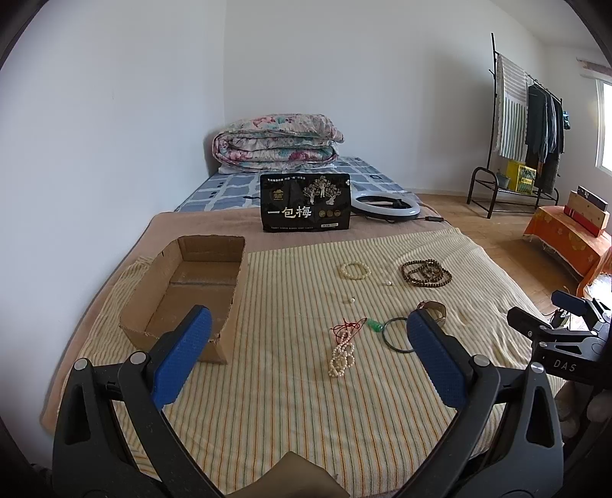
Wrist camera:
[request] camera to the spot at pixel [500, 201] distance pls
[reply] Approximately 6.1 ft
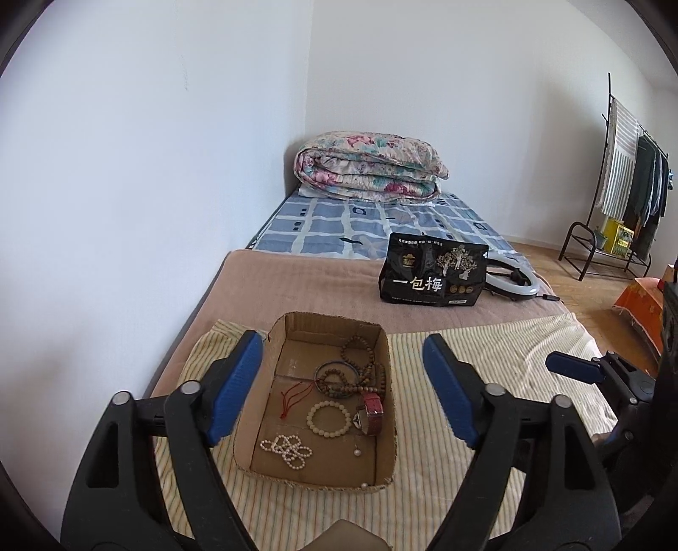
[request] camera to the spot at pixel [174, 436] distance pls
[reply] Approximately 0.2 ft
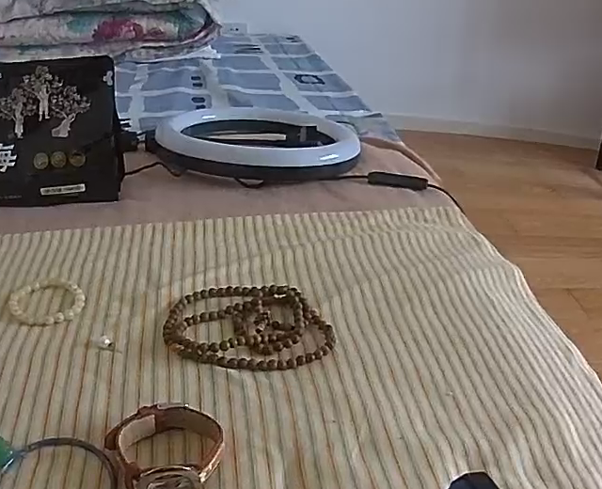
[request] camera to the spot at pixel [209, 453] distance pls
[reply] Approximately 1.0 ft
